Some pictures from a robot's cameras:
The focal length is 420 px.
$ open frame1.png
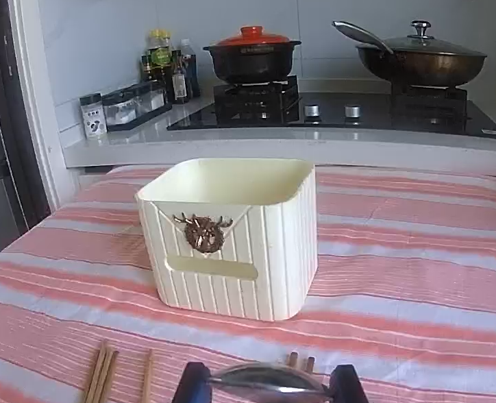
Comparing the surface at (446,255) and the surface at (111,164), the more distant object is the surface at (111,164).
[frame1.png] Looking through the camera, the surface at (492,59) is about 1.066 m away.
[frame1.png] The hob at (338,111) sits 0.956 m from the camera.
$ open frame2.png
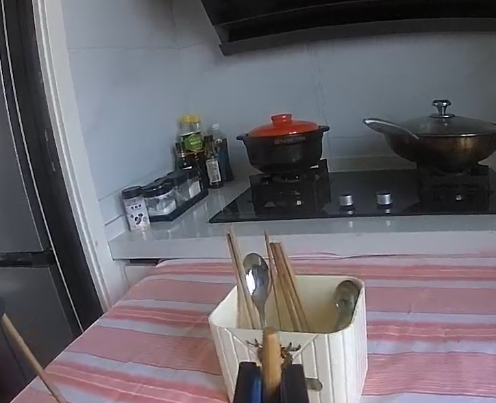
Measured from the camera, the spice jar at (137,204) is 1.048 m away.
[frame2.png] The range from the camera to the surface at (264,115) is 1.399 m.
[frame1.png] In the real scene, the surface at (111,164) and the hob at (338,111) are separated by 0.533 m, point to point.
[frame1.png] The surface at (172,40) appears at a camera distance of 1.347 m.
